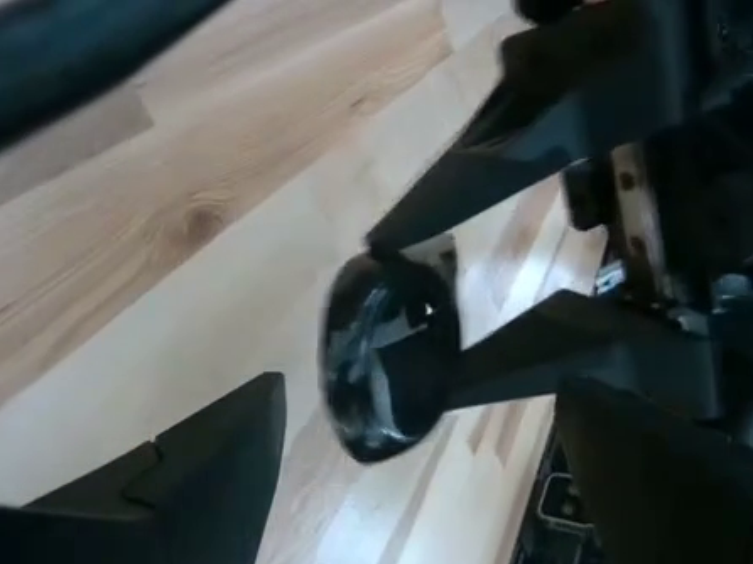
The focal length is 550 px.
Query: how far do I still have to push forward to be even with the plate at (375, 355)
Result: 1.1 cm
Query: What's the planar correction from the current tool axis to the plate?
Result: left: 1.0 cm and up: 0.5 cm
